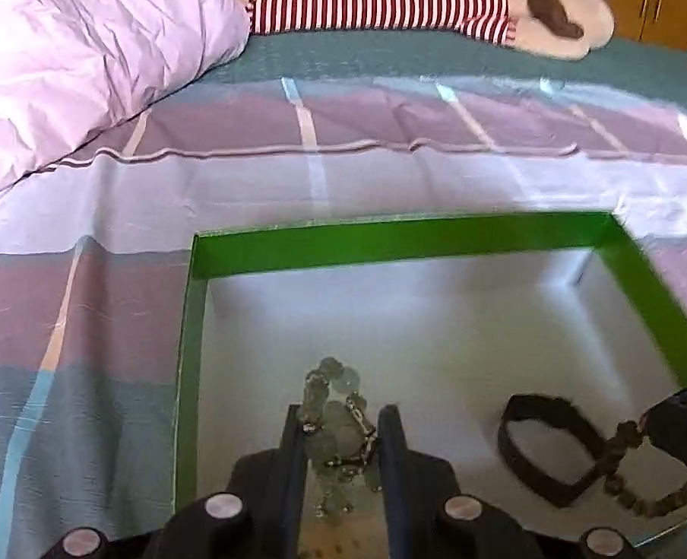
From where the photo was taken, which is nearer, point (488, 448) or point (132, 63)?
point (488, 448)

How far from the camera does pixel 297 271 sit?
28.2 cm

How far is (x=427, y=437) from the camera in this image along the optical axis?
0.247 m

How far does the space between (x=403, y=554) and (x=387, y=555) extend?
0.325ft

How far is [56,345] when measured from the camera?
284 millimetres

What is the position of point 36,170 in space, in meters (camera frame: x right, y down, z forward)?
(-0.358, -0.132, 0.452)

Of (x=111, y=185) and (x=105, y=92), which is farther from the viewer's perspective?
(x=105, y=92)

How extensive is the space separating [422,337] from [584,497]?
0.144 meters

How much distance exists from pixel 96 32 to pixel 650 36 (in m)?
1.505

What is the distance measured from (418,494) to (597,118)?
66.9 centimetres

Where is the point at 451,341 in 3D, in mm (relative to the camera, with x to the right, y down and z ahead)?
(70, 39, 295)

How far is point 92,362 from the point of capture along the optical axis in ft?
0.883

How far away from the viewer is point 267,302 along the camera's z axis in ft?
0.972

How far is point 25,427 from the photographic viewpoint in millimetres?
235

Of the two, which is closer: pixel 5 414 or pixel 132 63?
pixel 5 414

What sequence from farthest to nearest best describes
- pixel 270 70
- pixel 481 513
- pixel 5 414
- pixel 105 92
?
pixel 270 70 → pixel 105 92 → pixel 5 414 → pixel 481 513

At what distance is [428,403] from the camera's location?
0.863ft

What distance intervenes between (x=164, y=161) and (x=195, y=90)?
0.665 ft

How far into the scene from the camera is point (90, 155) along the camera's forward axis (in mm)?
471

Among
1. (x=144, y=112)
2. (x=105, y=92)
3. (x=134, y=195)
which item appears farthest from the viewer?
(x=144, y=112)

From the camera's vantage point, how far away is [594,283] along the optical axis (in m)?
0.310

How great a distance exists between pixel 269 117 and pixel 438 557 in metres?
0.522

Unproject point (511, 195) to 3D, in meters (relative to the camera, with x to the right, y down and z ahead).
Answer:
(0.161, -0.081, 0.425)
